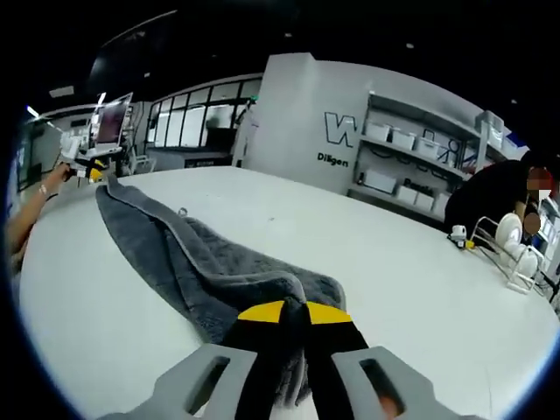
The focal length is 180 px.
Does the surface at 255,160 fall at a range of less than 200 centimetres from the camera? True or false?
False
I'd like the distance from the camera to the surface at 406,262. (Unit: cm) Just the number.
35
Quick check: how far is the surface at 252,149 from the surface at 309,114? (Unit: cm) Just the number.
102
What's the depth to the surface at 215,183? (Unit: cm) Just the number.
68
What's the z-distance of the surface at 306,283 from the camera? (Unit: cm) Just the number.
24
Please give distance of the surface at 215,183 from the surface at 306,283. (Unit: cm) Just the number.
59
Please compute the straight-line distance between the surface at 406,262 and the surface at 380,121. (Unit: cm) Just the number.
243
